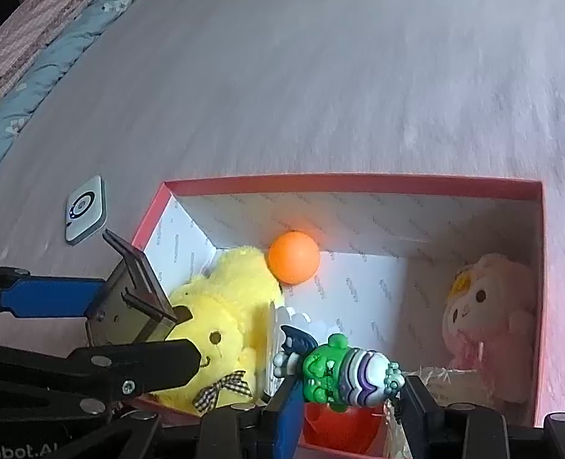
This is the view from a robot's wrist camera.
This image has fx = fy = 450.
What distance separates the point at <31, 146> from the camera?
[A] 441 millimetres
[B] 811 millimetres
[B] 811 millimetres
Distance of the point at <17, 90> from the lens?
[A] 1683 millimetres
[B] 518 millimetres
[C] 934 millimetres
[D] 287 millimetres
[C] 934 millimetres
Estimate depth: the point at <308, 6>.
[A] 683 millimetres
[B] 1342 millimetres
[A] 683 millimetres
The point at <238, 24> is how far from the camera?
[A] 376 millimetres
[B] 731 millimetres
[B] 731 millimetres
